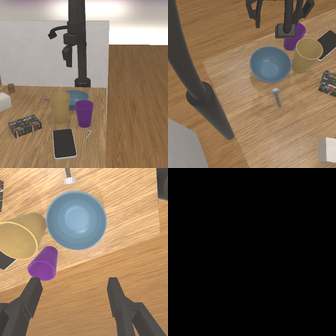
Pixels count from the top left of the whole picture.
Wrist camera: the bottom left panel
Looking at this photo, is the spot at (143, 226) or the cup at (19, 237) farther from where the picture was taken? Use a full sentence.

Between the spot at (143, 226) and the cup at (19, 237), the more distant from the lens is the spot at (143, 226).

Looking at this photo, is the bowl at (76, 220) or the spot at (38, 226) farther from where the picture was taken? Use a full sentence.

Between the bowl at (76, 220) and the spot at (38, 226), the more distant from the lens is the bowl at (76, 220).

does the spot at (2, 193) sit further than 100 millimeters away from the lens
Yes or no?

Yes.

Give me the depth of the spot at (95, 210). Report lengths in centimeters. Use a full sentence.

The spot at (95, 210) is at a depth of 27.3 centimeters.

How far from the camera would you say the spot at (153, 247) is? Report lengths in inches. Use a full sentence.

From the viewpoint of this photo, the spot at (153, 247) is 58.0 inches away.

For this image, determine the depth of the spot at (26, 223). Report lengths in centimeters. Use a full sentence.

The z-distance from the camera to the spot at (26, 223) is 21.4 centimeters.

